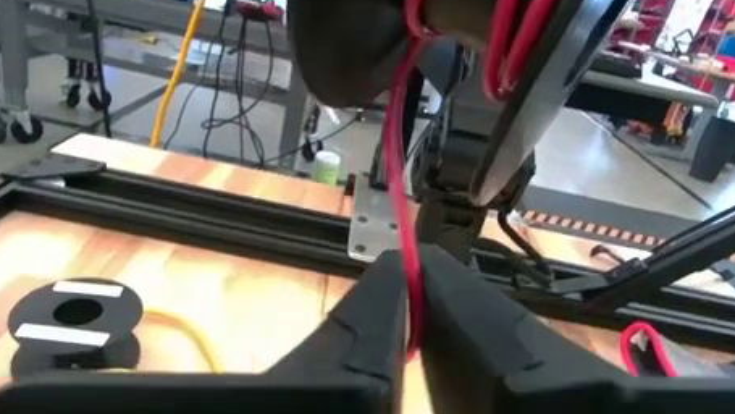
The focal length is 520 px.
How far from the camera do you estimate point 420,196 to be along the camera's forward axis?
17.17 inches

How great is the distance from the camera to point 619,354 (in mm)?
427

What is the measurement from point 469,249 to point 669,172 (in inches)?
149.40

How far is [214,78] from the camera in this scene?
1959 millimetres

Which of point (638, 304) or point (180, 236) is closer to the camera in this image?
point (180, 236)

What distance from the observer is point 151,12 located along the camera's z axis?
1.820 m

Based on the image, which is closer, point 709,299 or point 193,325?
point 193,325

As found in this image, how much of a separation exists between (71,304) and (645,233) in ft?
8.843

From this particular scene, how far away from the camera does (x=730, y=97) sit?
372.0 centimetres

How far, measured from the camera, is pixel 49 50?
207.5 centimetres

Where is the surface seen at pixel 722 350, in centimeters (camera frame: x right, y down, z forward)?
(30.6, 12.3, 45.7)

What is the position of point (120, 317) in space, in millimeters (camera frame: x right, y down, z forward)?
(-140, 63, 297)

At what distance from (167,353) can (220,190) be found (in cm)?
23.3

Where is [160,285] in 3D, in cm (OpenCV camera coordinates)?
(-15.1, 5.7, 38.1)

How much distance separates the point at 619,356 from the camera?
0.427 metres

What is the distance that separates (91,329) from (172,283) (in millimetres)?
104

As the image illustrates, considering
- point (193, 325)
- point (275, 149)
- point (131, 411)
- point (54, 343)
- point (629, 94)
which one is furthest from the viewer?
point (275, 149)

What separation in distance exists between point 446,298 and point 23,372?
0.292 meters

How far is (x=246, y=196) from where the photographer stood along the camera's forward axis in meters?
0.487

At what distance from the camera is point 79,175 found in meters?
0.455

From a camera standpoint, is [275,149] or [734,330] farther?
[275,149]

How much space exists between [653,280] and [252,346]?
1.078ft

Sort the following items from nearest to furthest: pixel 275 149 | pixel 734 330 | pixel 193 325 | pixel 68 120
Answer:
pixel 193 325 < pixel 734 330 < pixel 275 149 < pixel 68 120
